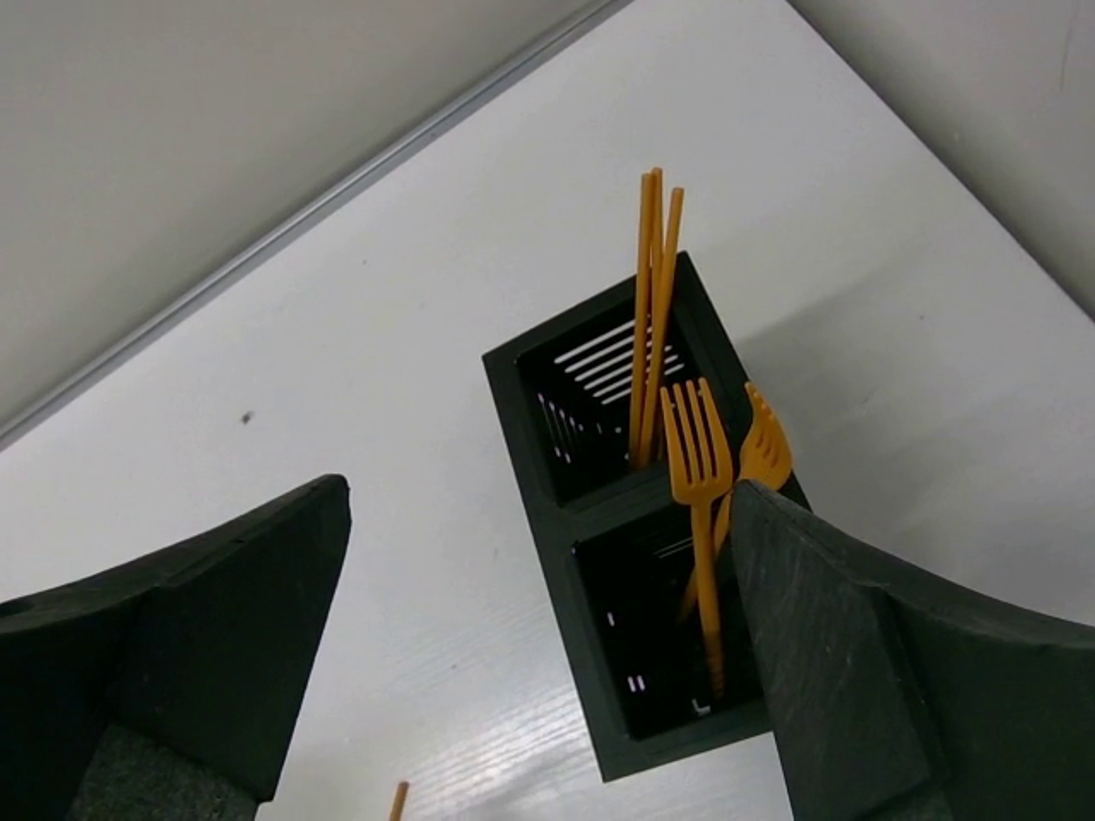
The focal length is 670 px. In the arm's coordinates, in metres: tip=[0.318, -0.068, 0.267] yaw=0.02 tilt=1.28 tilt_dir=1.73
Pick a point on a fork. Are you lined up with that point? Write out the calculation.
Fork: at (702, 474)
Going straight down, the gripper lands at: (701, 576)
Offset right in the picture ≈ 0.013 m
Offset up in the picture ≈ 0.030 m
Picture right, in the arm's axes = (cos(yaw), sin(yaw)) = (cos(0.02), sin(0.02)) = (1.000, 0.020)
Picture up, in the arm's axes = (-sin(yaw), cos(yaw)) = (-0.020, 1.000)
Move = offset right × picture right + offset up × picture up = 0.013 × (1.000, 0.020) + 0.030 × (-0.020, 1.000) = (0.012, 0.030) m
Goal = tip + move = (0.318, -0.068) + (0.012, 0.030) = (0.330, -0.038) m
Distance to move = √(0.012² + 0.030²) = 0.032 m
Lined up (within 0.02 m)? 0.032 ≥ 0.02, so no
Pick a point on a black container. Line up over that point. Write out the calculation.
Black container: at (609, 531)
Going straight down, the gripper lands at: (701, 576)
Offset right in the picture ≈ -0.029 m
Offset up in the picture ≈ 0.016 m
Picture right, in the arm's axes = (cos(yaw), sin(yaw)) = (cos(0.02), sin(0.02)) = (1.000, 0.020)
Picture up, in the arm's axes = (-sin(yaw), cos(yaw)) = (-0.020, 1.000)
Move = offset right × picture right + offset up × picture up = -0.029 × (1.000, 0.020) + 0.016 × (-0.020, 1.000) = (-0.029, 0.015) m
Goal = tip + move = (0.318, -0.068) + (-0.029, 0.015) = (0.289, -0.053) m
Distance to move = √((-0.029)² + 0.015²) = 0.033 m
Lined up before moving (within 0.02 m)? 0.033 ≥ 0.02, so no
